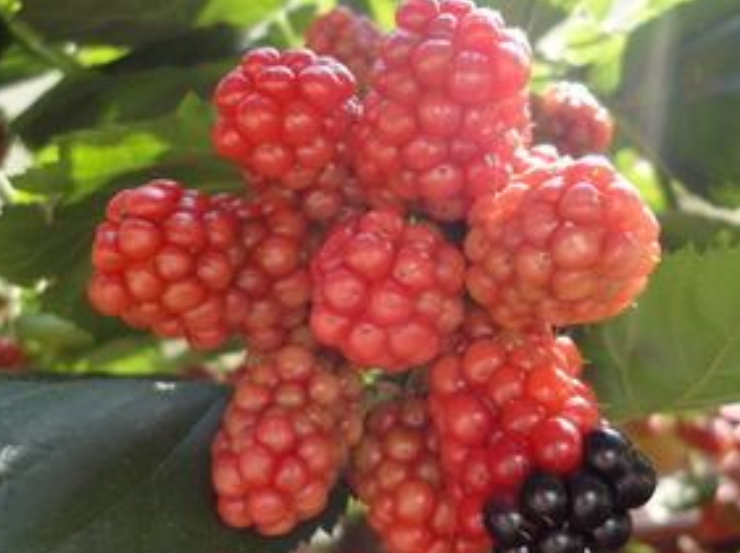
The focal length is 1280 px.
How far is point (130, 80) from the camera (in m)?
0.20
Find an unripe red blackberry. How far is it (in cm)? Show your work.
Location: (443, 109)
Endpoints: (414, 209), (472, 3)
Size in the image = sqrt((472 - 414)^2 + (209 - 3)^2) = 214 px
Physical size ≈ 2.3 cm
Depth = focal length * physical size / size in the image = 1280 * 2.3 / 214 = 13.8 cm
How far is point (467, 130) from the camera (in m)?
0.14
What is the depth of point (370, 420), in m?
0.15
